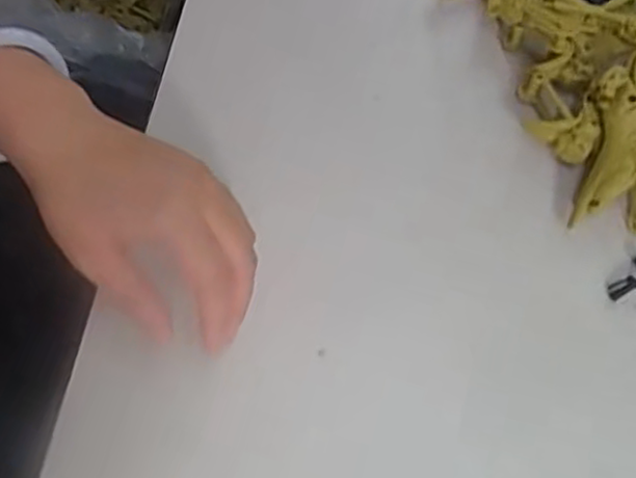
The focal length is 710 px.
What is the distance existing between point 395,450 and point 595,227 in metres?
0.159

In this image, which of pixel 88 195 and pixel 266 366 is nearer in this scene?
pixel 88 195

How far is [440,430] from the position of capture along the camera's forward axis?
1.185 ft

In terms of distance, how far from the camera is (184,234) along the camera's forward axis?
0.976 ft

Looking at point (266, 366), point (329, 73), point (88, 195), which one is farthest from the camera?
point (329, 73)

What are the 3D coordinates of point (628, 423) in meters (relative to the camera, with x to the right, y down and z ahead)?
(0.149, 0.086, 0.360)

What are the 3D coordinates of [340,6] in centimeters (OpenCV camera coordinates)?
(1.4, -14.9, 44.0)

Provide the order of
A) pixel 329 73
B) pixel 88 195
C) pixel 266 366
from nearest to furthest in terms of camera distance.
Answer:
pixel 88 195 < pixel 266 366 < pixel 329 73

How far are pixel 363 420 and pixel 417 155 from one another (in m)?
0.147

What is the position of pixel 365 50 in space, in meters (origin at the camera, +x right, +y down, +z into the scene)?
(0.030, -0.118, 0.432)

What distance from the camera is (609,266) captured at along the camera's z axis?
1.256 ft

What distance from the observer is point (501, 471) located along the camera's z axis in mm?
354

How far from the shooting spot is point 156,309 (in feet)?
1.028

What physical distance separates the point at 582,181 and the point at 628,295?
63 mm

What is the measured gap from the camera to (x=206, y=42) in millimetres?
422

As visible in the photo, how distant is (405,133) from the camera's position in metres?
0.410

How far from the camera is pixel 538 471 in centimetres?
35.3

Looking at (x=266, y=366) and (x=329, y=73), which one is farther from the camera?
(x=329, y=73)

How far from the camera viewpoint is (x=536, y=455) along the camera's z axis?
0.356m

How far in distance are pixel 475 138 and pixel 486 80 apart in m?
0.041

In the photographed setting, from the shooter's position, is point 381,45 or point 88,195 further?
point 381,45

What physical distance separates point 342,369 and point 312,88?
0.548ft

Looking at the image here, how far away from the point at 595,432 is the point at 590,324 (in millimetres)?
51
